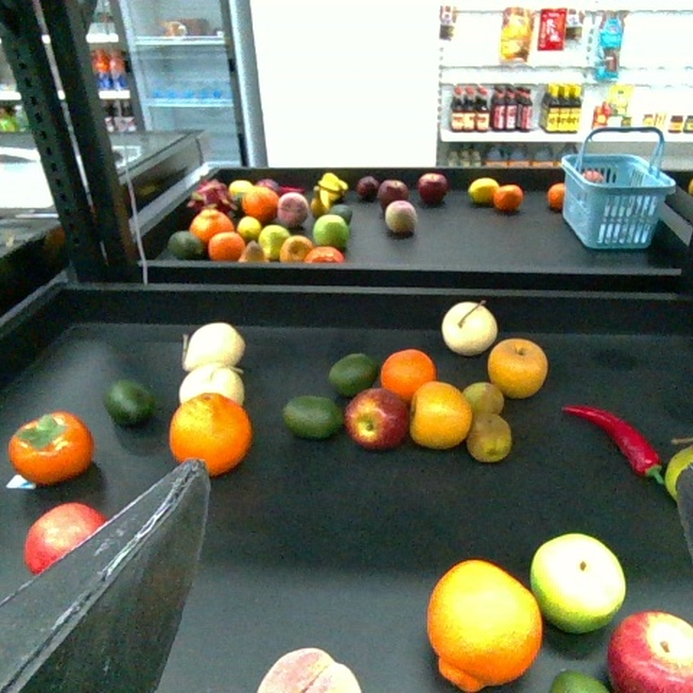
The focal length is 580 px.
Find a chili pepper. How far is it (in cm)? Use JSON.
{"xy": [621, 438], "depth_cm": 73.4}
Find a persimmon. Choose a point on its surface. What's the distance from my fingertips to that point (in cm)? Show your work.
Where the fingertips would meet: at (436, 482), depth ≈ 10.0 cm
Persimmon: at (52, 446), depth ≈ 66.1 cm
Ahead = object depth - fingertip depth = 66.1 - 10.0 = 56.1 cm
Right of the fingertips ≈ -40.0 cm
Down from the fingertips ≈ 8.6 cm
Total distance = √(ahead² + right² + down²) = √(56.1² + (-40.0)² + 8.6²) = 69.4 cm
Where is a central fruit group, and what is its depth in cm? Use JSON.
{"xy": [428, 397], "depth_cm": 72.9}
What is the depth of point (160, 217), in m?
1.370
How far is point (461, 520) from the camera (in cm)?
64.0
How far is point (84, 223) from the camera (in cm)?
96.9
